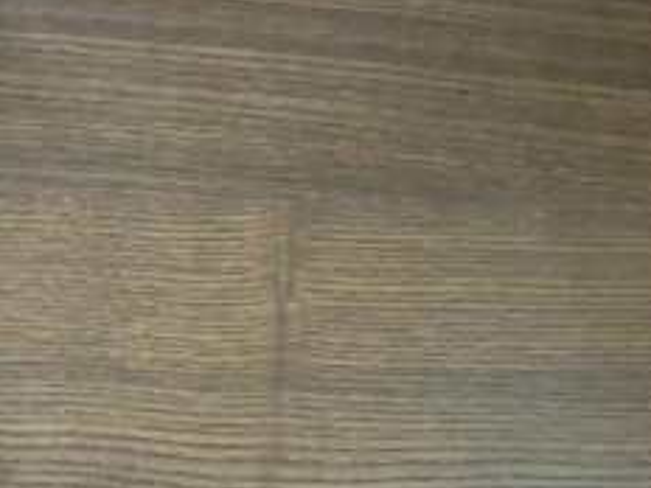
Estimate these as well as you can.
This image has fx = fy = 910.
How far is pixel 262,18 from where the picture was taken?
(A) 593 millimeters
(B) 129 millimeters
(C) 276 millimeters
(C) 276 millimeters
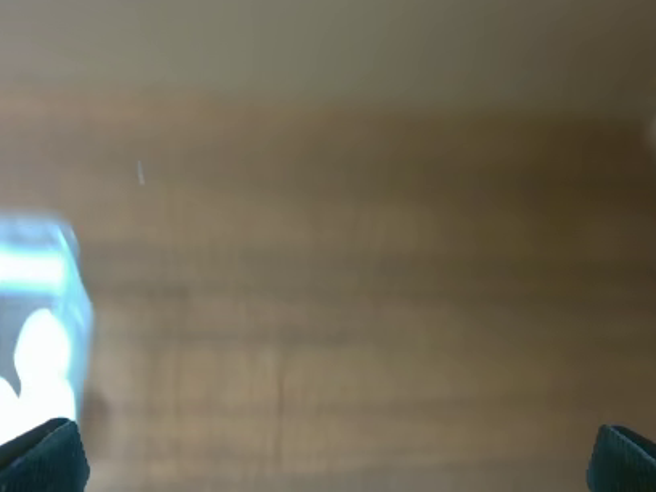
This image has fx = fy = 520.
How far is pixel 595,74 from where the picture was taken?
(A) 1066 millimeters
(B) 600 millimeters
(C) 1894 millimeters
(B) 600 millimeters
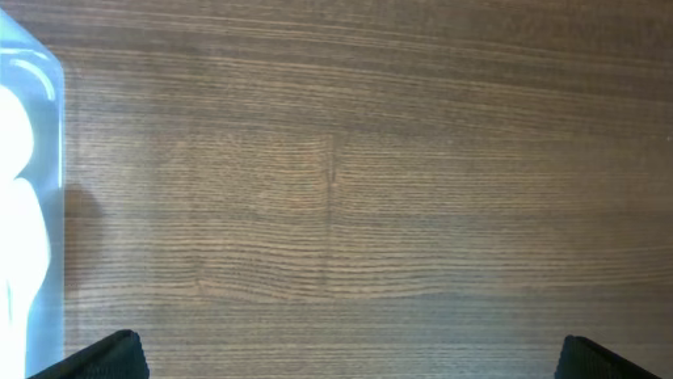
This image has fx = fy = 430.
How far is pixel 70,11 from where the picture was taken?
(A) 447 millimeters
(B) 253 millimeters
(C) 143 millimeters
(B) 253 millimeters
